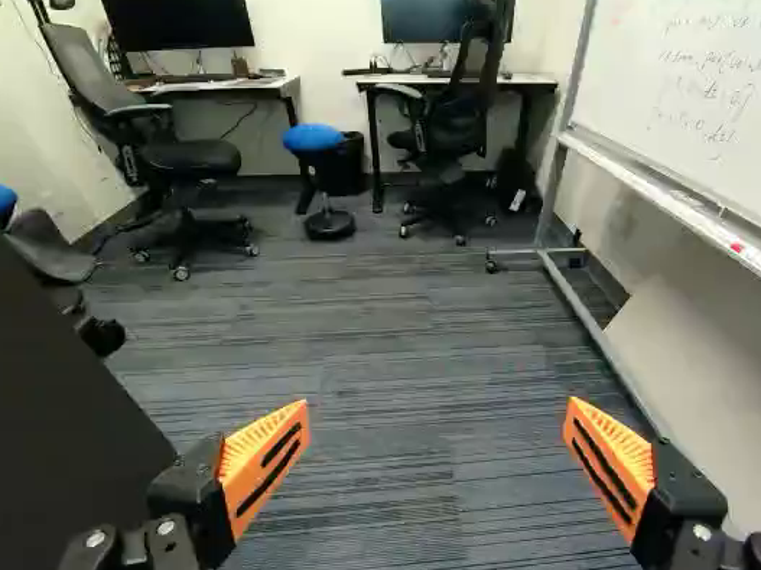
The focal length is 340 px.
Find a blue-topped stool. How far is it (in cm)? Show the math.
Position in the image: (327, 150)
Opposite edges: (323, 125), (326, 240)
Size in the image = sqrt((326 - 323)^2 + (240 - 125)^2) = 115 px
Actual size ≈ 60.7 cm
Distance = focal length * actual size / size in the image = 340 * 60.7 / 115 = 179.5 cm
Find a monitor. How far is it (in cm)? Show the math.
Position in the image: (171, 12)
Opposite edges: (107, 15), (246, 9)
Size in the image = sqrt((246 - 107)^2 + (15 - 9)^2) = 139 px
Actual size ≈ 79.7 cm
Distance = focal length * actual size / size in the image = 340 * 79.7 / 139 = 194.9 cm
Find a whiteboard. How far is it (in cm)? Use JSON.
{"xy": [731, 77], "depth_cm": 72.4}
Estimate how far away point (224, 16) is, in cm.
196.2
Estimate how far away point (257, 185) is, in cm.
281.4
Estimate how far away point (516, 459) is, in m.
1.052
